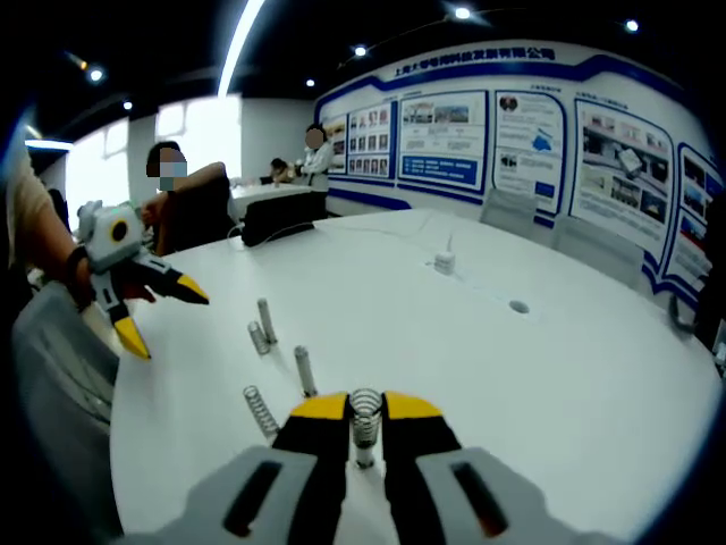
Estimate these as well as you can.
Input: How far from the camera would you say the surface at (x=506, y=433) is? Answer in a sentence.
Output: The surface at (x=506, y=433) is at a depth of 15.8 centimeters.
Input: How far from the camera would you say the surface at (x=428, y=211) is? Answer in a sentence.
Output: The surface at (x=428, y=211) is at a depth of 106.5 centimeters.
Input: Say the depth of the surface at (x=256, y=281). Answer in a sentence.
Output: The camera sees the surface at (x=256, y=281) at a depth of 40.7 centimeters.
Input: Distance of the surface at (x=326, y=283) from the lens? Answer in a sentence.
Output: Along the camera's viewing axis, the surface at (x=326, y=283) is 40.7 centimeters out.
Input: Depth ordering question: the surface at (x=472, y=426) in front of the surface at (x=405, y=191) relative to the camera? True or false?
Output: true
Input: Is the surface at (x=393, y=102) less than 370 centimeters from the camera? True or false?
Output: true
